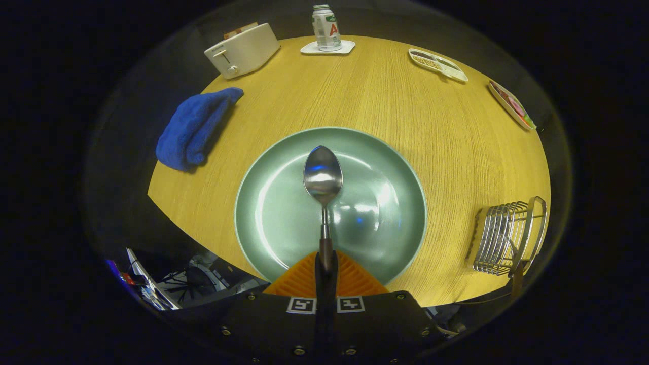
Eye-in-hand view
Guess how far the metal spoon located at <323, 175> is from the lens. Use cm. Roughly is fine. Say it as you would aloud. Seventeen centimetres
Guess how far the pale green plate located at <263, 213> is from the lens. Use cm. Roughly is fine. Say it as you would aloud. Eighteen centimetres
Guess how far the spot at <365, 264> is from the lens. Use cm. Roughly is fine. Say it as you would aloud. Fifteen centimetres
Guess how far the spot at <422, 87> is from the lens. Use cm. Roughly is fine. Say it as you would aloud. Twenty-two centimetres
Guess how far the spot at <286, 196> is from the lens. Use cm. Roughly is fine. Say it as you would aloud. Nineteen centimetres
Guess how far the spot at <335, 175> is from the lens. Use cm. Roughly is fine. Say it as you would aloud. Seventeen centimetres
